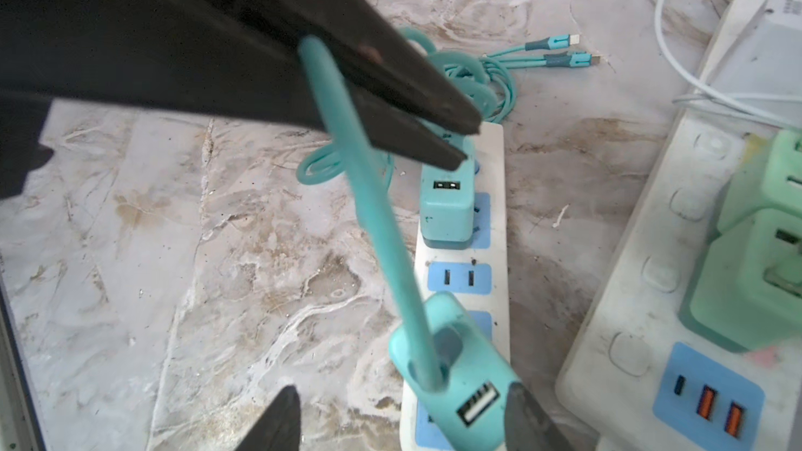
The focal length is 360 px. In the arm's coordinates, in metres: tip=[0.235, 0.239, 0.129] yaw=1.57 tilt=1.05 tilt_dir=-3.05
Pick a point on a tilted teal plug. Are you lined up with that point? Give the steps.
Tilted teal plug: pixel (481, 378)
Spot straight below the gripper: (433, 425)
Error right in the image ≈ 0.020 m
Error up in the image ≈ 0.007 m
Image right, in the arm's axes = (cos(yaw), sin(yaw)) = (cos(1.57), sin(1.57)) = (0.001, 1.000)
Image up, in the arm's axes = (-sin(yaw), cos(yaw)) = (-1.000, 0.001)
Move = error right × image right + error up × image up = 0.020 × (0.001, 1.000) + 0.007 × (-1.000, 0.001) = (-0.007, 0.020) m
Target = tip + move = (0.235, 0.239) + (-0.007, 0.020) = (0.228, 0.259) m
Distance to move = √((-0.007)² + 0.020²) = 0.021 m
Lined up (within 0.02 m)? 0.021 ≥ 0.02, so no
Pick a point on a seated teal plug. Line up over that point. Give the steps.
Seated teal plug: pixel (446, 211)
Spot straight below the gripper: (433, 425)
Error right in the image ≈ 0.013 m
Error up in the image ≈ 0.079 m
Image right, in the arm's axes = (cos(yaw), sin(yaw)) = (cos(1.57), sin(1.57)) = (0.001, 1.000)
Image up, in the arm's axes = (-sin(yaw), cos(yaw)) = (-1.000, 0.001)
Move = error right × image right + error up × image up = 0.013 × (0.001, 1.000) + 0.079 × (-1.000, 0.001) = (-0.079, 0.013) m
Target = tip + move = (0.235, 0.239) + (-0.079, 0.013) = (0.156, 0.252) m
Distance to move = √((-0.079)² + 0.013²) = 0.080 m
Lined up to begin with (within 0.02 m)? 0.080 ≥ 0.02, so no
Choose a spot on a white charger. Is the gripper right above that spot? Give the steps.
White charger: pixel (796, 53)
Spot straight below the gripper: (433, 425)
Error right in the image ≈ 0.187 m
Error up in the image ≈ 0.144 m
Image right, in the arm's axes = (cos(yaw), sin(yaw)) = (cos(1.57), sin(1.57)) = (0.001, 1.000)
Image up, in the arm's axes = (-sin(yaw), cos(yaw)) = (-1.000, 0.001)
Move = error right × image right + error up × image up = 0.187 × (0.001, 1.000) + 0.144 × (-1.000, 0.001) = (-0.144, 0.187) m
Target = tip + move = (0.235, 0.239) + (-0.144, 0.187) = (0.091, 0.426) m
Distance to move = √((-0.144)² + 0.187²) = 0.236 m
Lined up (within 0.02 m)? 0.236 ≥ 0.02, so no
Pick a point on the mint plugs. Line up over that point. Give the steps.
Mint plugs: pixel (756, 290)
Spot straight below the gripper: (433, 425)
Error right in the image ≈ 0.119 m
Error up in the image ≈ 0.036 m
Image right, in the arm's axes = (cos(yaw), sin(yaw)) = (cos(1.57), sin(1.57)) = (0.001, 1.000)
Image up, in the arm's axes = (-sin(yaw), cos(yaw)) = (-1.000, 0.001)
Move = error right × image right + error up × image up = 0.119 × (0.001, 1.000) + 0.036 × (-1.000, 0.001) = (-0.036, 0.119) m
Target = tip + move = (0.235, 0.239) + (-0.036, 0.119) = (0.199, 0.358) m
Distance to move = √((-0.036)² + 0.119²) = 0.124 m
Lined up to begin with (within 0.02 m)? 0.124 ≥ 0.02, so no
